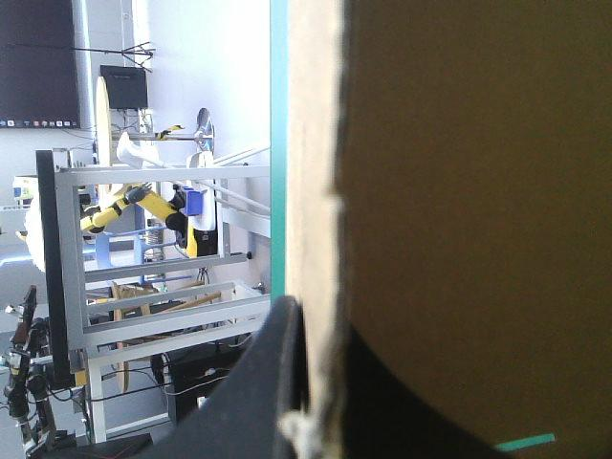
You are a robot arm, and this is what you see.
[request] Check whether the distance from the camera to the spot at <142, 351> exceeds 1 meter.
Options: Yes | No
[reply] Yes
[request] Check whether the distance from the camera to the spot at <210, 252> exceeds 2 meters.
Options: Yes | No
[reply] Yes
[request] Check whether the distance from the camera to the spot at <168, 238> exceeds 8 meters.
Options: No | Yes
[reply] No
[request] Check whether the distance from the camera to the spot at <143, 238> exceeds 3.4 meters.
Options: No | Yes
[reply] Yes
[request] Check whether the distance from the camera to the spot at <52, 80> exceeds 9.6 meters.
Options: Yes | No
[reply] No
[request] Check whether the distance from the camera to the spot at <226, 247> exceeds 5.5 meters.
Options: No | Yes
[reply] No
